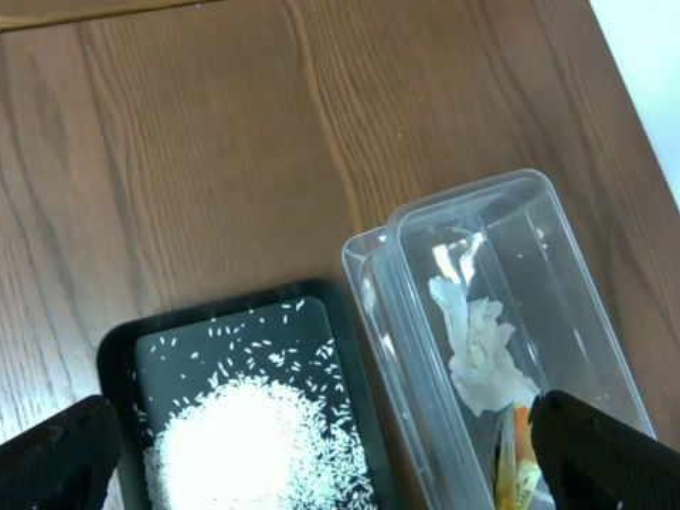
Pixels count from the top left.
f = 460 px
| pixel (330, 89) or pixel (26, 459) farther away | Pixel (330, 89). |
| camera range to pixel (673, 306) | 483 millimetres. |
| pixel (322, 206) camera depth | 422 millimetres. |
| depth to pixel (125, 373) | 355 millimetres. |
| pixel (167, 445) observed depth | 352 millimetres. |
